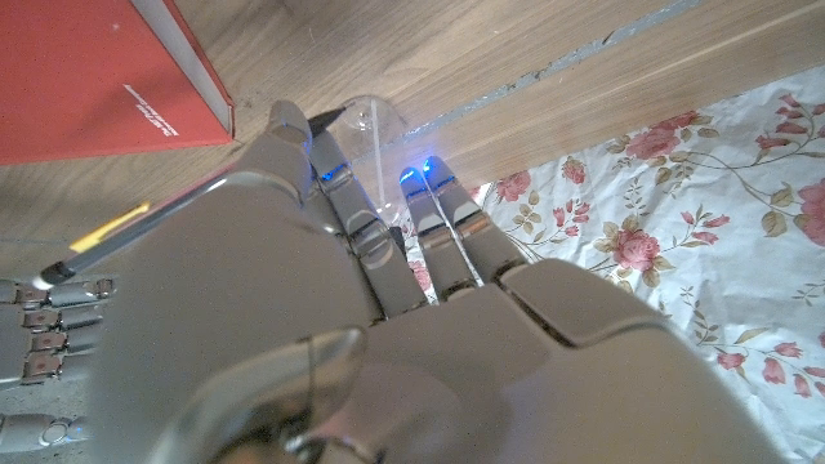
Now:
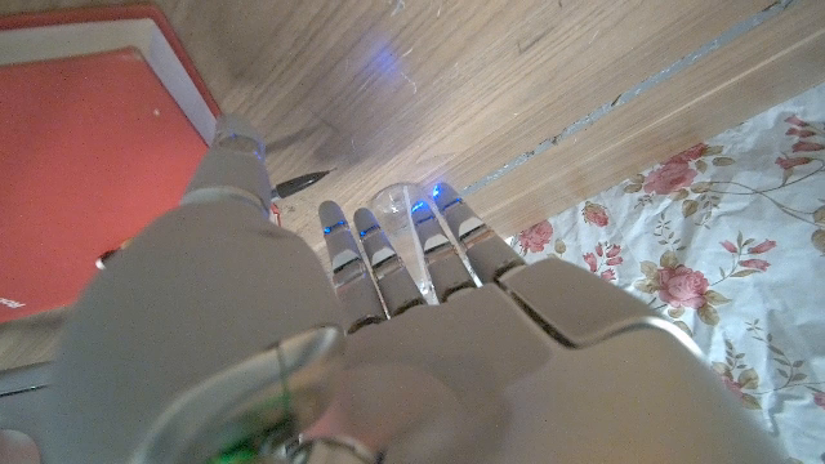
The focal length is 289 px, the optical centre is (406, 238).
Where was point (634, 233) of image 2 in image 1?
[606, 194]
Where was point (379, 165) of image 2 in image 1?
[343, 68]
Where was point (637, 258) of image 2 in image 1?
[602, 218]
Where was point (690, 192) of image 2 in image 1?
[668, 160]
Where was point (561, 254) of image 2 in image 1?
[533, 206]
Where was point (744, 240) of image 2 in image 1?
[703, 213]
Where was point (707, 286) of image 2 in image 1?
[657, 252]
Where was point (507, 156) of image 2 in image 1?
[486, 85]
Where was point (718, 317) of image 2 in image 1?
[659, 281]
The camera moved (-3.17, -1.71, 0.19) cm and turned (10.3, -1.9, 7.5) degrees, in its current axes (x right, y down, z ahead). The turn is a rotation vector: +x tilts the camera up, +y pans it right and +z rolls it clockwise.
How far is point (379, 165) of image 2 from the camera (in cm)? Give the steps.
Same point in image 1: (343, 68)
Lens distortion: small, but non-square pixels can throw off triangulation
Estimated depth ~ 24.7 cm
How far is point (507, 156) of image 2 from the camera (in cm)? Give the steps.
Same point in image 1: (486, 85)
Lens distortion: small, but non-square pixels can throw off triangulation
Estimated depth ~ 29.9 cm
